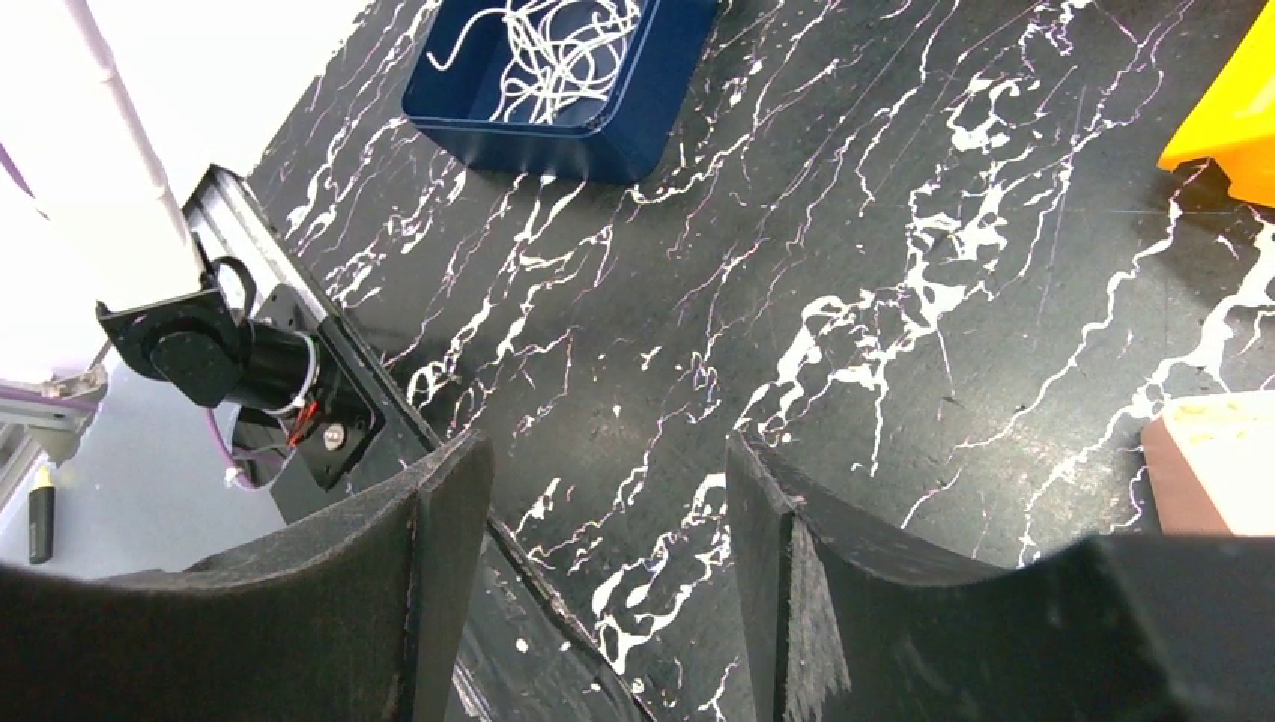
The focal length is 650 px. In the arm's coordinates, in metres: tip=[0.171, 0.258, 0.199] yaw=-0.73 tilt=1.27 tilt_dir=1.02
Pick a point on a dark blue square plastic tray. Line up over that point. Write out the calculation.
Dark blue square plastic tray: at (603, 142)
Spot straight below the gripper: (812, 525)
Offset right in the image ≈ -0.083 m
Offset up in the image ≈ 0.211 m
Image right, in the arm's axes = (cos(yaw), sin(yaw)) = (cos(-0.73), sin(-0.73)) = (0.745, -0.667)
Image up, in the arm's axes = (-sin(yaw), cos(yaw)) = (0.667, 0.745)
Move = offset right · image right + offset up · image up = -0.083 · (0.745, -0.667) + 0.211 · (0.667, 0.745) = (0.079, 0.213) m
Goal = tip + move = (0.171, 0.258) + (0.079, 0.213) = (0.250, 0.471) m
Length of the move = √(0.079² + 0.213²) = 0.227 m
Lined up before moving (within 0.02 m)? 0.227 ≥ 0.02, so no
